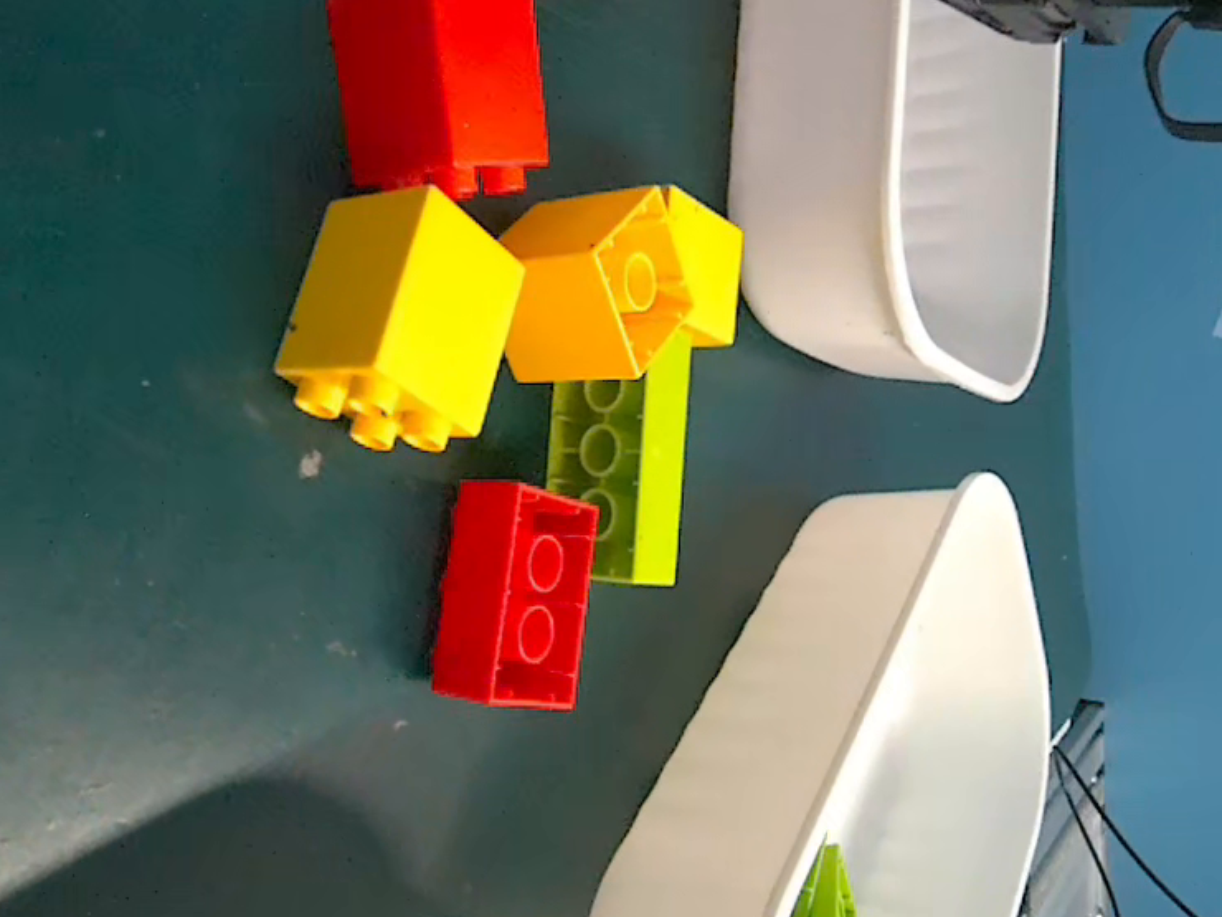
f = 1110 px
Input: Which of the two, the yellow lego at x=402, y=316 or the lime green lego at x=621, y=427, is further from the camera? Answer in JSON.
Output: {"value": "lime green lego"}
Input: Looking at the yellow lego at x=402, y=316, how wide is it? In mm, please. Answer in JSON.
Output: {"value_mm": 43}
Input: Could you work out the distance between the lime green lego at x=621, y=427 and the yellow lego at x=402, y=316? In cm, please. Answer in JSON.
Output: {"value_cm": 8.7}
